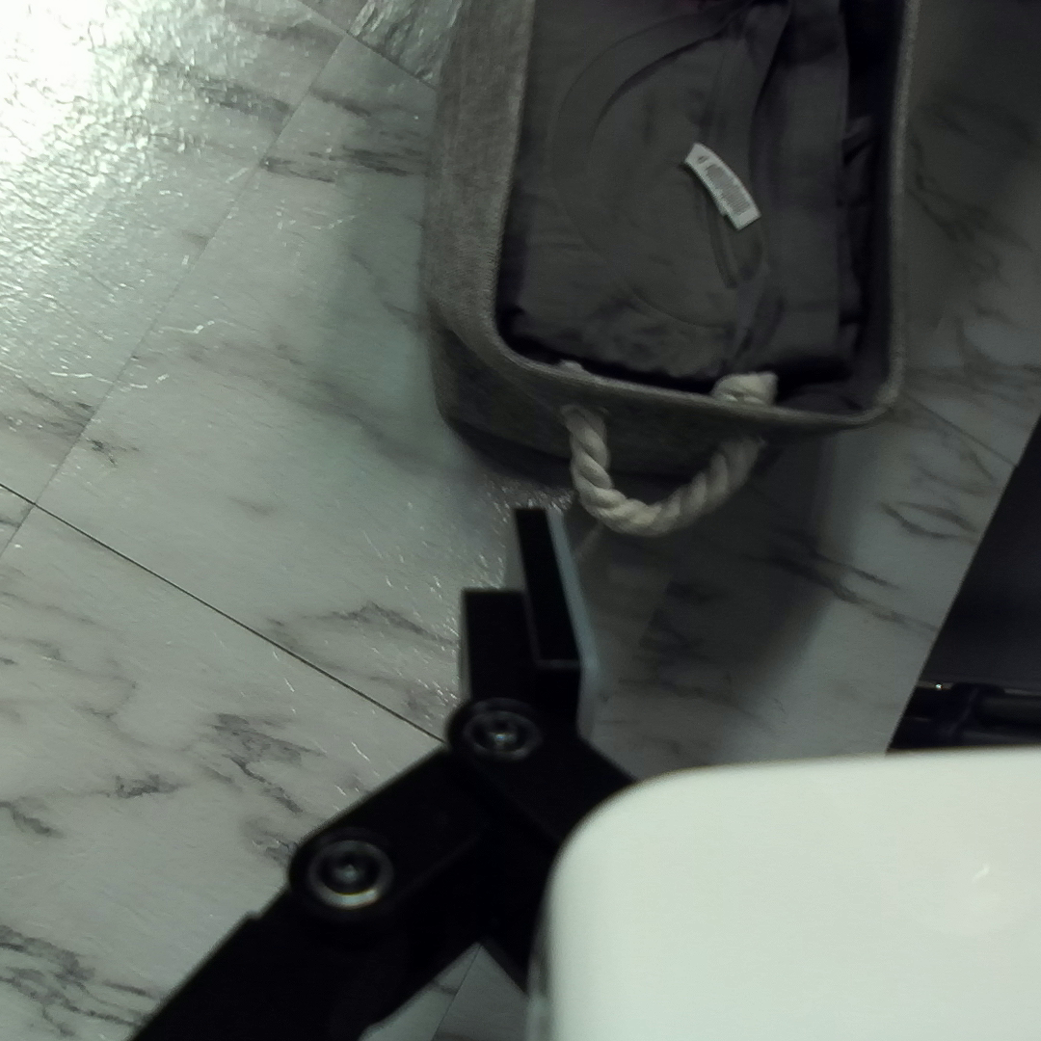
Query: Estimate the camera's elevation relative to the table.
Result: 52.3 centimetres.
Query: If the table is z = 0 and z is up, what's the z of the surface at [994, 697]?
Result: 3.3 centimetres.
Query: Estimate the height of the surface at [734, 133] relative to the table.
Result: 3.9 centimetres.
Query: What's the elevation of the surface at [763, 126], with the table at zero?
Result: 3.8 centimetres.
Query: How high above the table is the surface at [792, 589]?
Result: 0.0 centimetres.
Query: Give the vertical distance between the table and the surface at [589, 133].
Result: 3.4 centimetres.
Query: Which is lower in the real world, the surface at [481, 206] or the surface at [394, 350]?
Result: The surface at [394, 350].
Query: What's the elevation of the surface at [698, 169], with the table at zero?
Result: 4.4 centimetres.
